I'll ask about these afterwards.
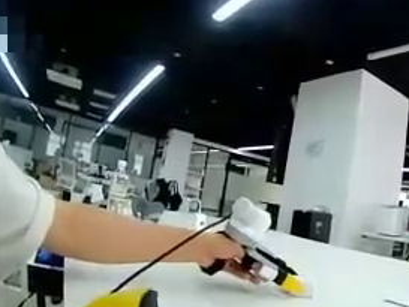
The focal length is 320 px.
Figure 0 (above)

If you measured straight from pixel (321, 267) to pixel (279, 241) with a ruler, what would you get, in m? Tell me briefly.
Somewhere around 0.47 m.

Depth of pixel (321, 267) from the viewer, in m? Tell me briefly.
Approximately 0.85 m.

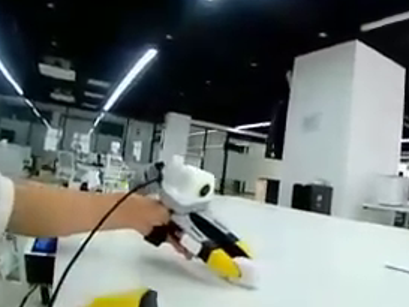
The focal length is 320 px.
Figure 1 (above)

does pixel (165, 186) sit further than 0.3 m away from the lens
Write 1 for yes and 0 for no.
1

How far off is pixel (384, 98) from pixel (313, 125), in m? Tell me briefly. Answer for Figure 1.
0.93 m or so.

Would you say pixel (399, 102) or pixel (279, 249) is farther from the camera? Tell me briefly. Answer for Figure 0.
Pixel (399, 102), it's more distant.

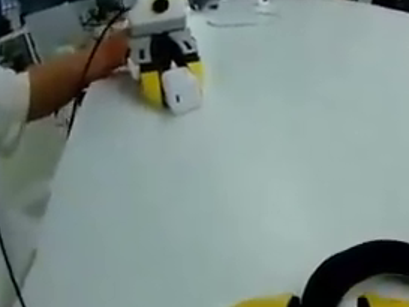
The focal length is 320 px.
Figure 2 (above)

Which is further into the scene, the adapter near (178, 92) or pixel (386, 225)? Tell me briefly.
The adapter near (178, 92) is deeper.

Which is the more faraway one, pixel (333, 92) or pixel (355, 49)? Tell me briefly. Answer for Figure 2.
Pixel (355, 49), it's more distant.

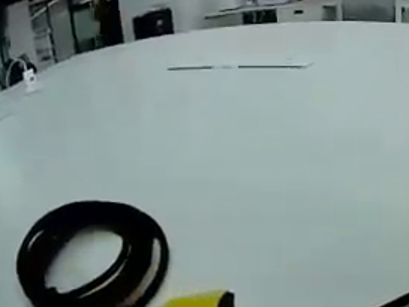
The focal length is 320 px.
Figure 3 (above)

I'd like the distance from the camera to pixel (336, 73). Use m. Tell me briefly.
Close to 0.40 m.

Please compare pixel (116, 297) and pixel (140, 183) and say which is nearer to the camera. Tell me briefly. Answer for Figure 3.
The nearer one is pixel (116, 297).

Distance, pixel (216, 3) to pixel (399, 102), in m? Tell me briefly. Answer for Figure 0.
That's roughly 2.56 m.

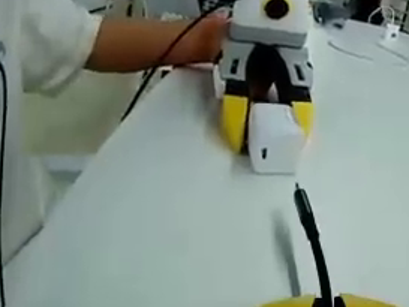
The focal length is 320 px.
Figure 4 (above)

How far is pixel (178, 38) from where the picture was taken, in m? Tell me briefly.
Somewhere near 0.39 m.

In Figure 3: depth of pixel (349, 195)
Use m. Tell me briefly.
Roughly 0.17 m from the viewpoint.

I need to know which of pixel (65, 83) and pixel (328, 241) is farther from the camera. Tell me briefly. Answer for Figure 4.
My answer is pixel (65, 83).

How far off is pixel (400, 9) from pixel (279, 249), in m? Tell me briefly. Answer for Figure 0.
About 2.50 m, straight-line.

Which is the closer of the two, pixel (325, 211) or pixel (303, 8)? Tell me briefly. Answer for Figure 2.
Pixel (325, 211), by the look of it.

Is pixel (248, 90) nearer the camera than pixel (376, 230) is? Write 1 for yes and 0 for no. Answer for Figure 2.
0

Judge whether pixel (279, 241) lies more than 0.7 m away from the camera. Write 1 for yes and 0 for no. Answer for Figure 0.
1

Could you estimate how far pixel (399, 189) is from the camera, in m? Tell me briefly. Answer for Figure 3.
0.16 m.

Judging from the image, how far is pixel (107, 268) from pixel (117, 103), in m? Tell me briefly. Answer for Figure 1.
Approximately 6.50 m.

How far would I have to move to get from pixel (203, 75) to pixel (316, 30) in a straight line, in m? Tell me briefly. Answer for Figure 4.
The distance is about 0.65 m.

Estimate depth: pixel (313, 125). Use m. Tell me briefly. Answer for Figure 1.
3.49 m.

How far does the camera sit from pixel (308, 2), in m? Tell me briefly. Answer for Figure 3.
About 2.29 m.

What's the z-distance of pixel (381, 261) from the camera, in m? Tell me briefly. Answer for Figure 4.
The depth is 0.15 m.

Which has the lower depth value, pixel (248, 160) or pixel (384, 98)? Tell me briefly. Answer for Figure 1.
Pixel (384, 98) is closest.

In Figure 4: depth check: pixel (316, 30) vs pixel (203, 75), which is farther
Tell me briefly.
pixel (316, 30)

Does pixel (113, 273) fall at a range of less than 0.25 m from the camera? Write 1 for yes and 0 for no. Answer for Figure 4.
1

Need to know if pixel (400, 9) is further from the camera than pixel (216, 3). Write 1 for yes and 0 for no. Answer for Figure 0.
0

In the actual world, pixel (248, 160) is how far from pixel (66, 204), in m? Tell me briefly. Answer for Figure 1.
Around 4.99 m, point to point.

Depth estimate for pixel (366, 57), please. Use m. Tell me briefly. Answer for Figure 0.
Close to 3.12 m.

